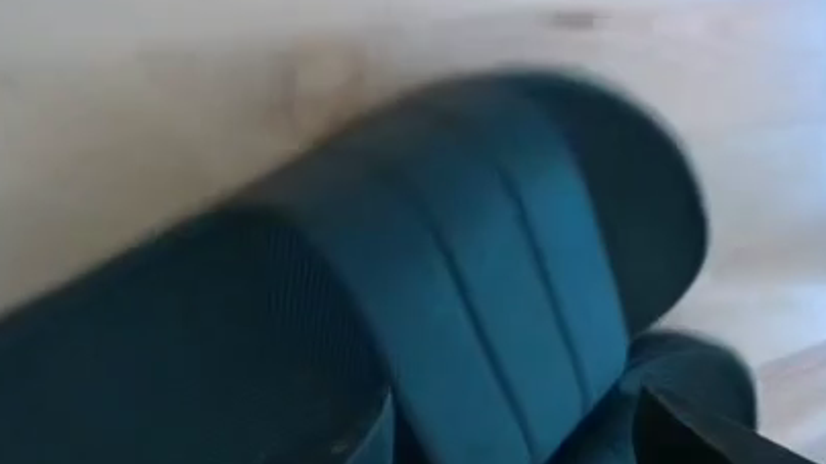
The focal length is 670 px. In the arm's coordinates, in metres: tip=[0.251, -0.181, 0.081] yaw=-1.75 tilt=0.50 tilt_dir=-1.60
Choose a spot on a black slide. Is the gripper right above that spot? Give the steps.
Black slide: at (450, 309)
Where the gripper would land: (418, 355)
Error right in the image ≈ 0.009 m
Error up in the image ≈ 0.008 m
Image right, in the arm's axes = (cos(yaw), sin(yaw)) = (cos(-1.75), sin(-1.75)) = (-0.178, -0.984)
Image up, in the arm's axes = (-sin(yaw), cos(yaw)) = (0.984, -0.178)
Move = error right × image right + error up × image up = 0.009 × (-0.178, -0.984) + 0.008 × (0.984, -0.178) = (0.006, -0.010) m
New position = tip + move = (0.251, -0.181) + (0.006, -0.010) = (0.257, -0.191) m
Length of the move = √(0.006² + (-0.010)²) = 0.012 m
Lined up (within 0.02 m)? 0.012 < 0.02, so yes
